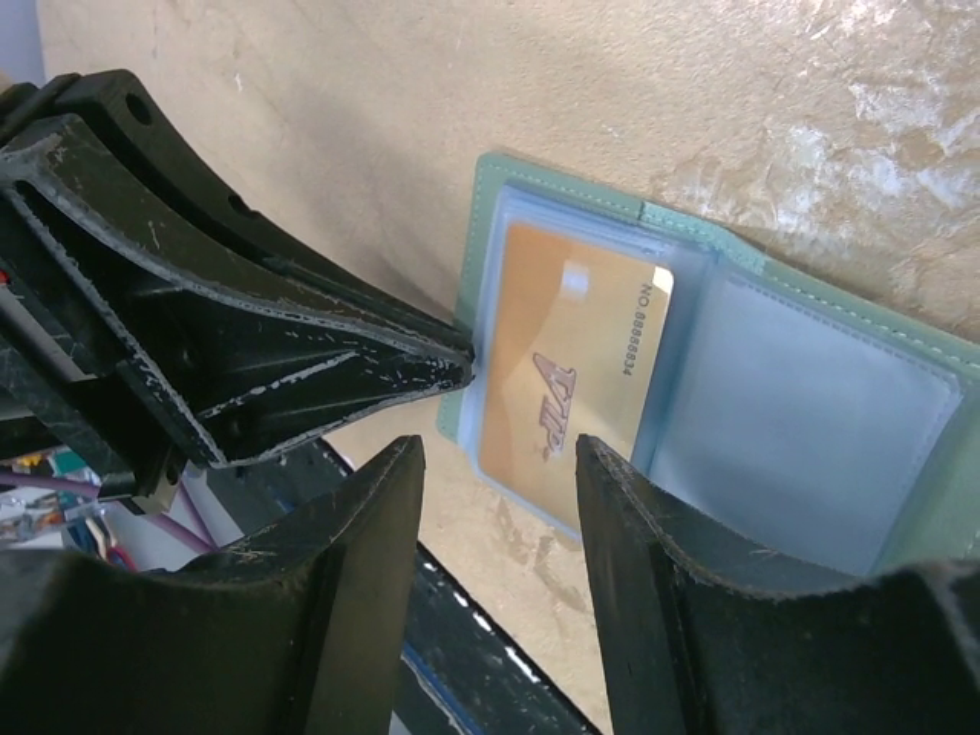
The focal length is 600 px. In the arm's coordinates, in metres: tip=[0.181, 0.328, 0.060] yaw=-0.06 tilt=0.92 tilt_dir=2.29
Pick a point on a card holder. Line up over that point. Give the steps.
Card holder: pixel (852, 435)
Spot straight below the gripper: (577, 415)
Error right in the picture: about 0.073 m
Error up in the picture: about 0.017 m (measured in the arm's xy plane; from this camera angle, the point appears below the landing spot)
Picture right, in the arm's axes = (cos(yaw), sin(yaw)) = (cos(-0.06), sin(-0.06)) = (0.998, -0.060)
Picture up, in the arm's axes = (-sin(yaw), cos(yaw)) = (0.060, 0.998)
Move = error right * picture right + error up * picture up = 0.073 * (0.998, -0.060) + 0.017 * (0.060, 0.998) = (0.074, 0.013) m
Target = tip + move = (0.181, 0.328) + (0.074, 0.013) = (0.255, 0.341) m
Distance to move = sqrt(0.074^2 + 0.013^2) = 0.075 m
Lined up already (within 0.02 m)? 0.075 >= 0.02, so no
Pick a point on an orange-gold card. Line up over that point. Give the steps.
Orange-gold card: pixel (579, 307)
Spot straight below the gripper: (577, 415)
Error right in the picture: about 0.000 m
Error up in the picture: about 0.032 m
Picture right, in the arm's axes = (cos(yaw), sin(yaw)) = (cos(-0.06), sin(-0.06)) = (0.998, -0.060)
Picture up, in the arm's axes = (-sin(yaw), cos(yaw)) = (0.060, 0.998)
Move = error right * picture right + error up * picture up = 0.000 * (0.998, -0.060) + 0.032 * (0.060, 0.998) = (0.002, 0.032) m
Target = tip + move = (0.181, 0.328) + (0.002, 0.032) = (0.183, 0.360) m
Distance to move = sqrt(0.002^2 + 0.032^2) = 0.032 m
Lined up already (within 0.02 m)? 0.032 >= 0.02, so no
